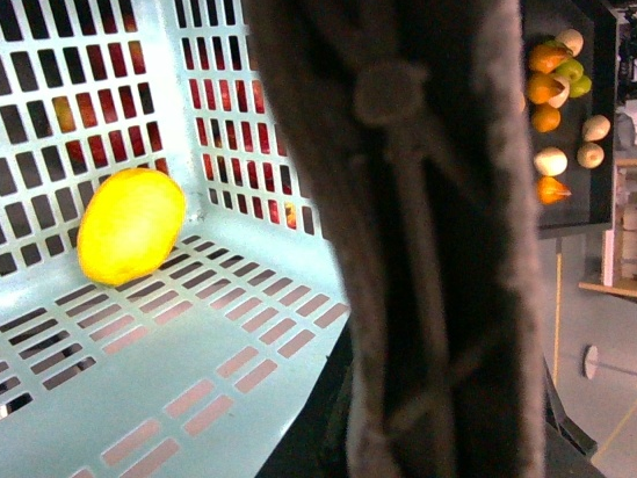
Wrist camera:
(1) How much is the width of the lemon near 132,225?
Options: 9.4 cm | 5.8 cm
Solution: 5.8 cm
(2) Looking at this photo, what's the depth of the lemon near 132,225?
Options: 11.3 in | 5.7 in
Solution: 11.3 in
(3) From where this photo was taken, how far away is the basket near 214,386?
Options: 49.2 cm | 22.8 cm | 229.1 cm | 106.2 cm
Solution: 22.8 cm
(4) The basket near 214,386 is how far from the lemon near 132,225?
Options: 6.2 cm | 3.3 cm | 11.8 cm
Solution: 11.8 cm
